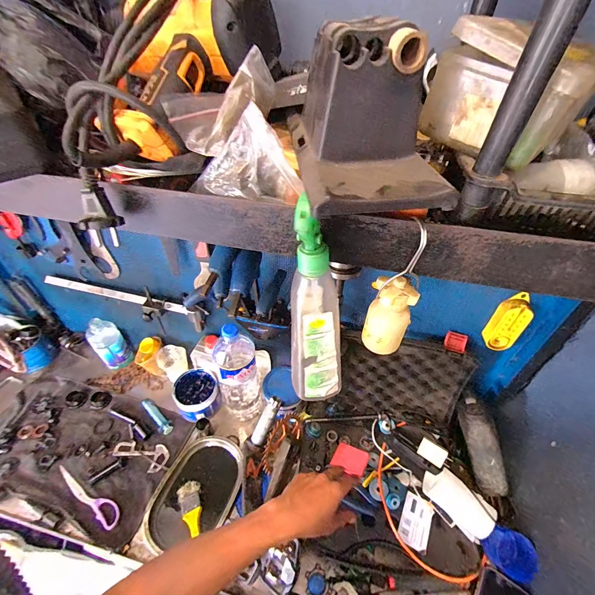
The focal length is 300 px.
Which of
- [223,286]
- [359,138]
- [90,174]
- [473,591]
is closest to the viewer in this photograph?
[359,138]

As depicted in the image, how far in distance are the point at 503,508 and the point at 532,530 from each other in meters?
0.061

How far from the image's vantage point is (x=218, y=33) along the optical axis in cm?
28.0

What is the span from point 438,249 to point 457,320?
1.326 feet

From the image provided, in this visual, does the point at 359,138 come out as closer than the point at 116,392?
Yes

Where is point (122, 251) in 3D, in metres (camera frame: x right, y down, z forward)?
(-0.373, -0.099, 0.647)

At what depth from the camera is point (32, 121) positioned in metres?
0.297

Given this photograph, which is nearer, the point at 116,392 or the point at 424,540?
the point at 424,540

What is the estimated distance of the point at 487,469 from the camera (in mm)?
572

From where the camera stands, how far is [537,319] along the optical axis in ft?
1.798

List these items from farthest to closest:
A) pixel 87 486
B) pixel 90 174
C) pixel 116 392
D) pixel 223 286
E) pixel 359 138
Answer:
pixel 116 392, pixel 87 486, pixel 223 286, pixel 90 174, pixel 359 138

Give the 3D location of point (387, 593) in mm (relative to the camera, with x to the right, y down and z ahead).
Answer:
(159, 520, 533)

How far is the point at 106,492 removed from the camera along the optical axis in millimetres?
622

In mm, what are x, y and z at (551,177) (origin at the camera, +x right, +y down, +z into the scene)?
(199, -94, 238)

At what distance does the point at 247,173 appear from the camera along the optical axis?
0.257 meters

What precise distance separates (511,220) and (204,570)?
0.527 m

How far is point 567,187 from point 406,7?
275 mm

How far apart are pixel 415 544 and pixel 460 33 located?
706mm

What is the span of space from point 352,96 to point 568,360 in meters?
0.573

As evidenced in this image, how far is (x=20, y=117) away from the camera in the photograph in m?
0.279

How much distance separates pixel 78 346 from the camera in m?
0.904

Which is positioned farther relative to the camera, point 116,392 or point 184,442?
point 116,392

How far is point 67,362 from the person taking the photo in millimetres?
890
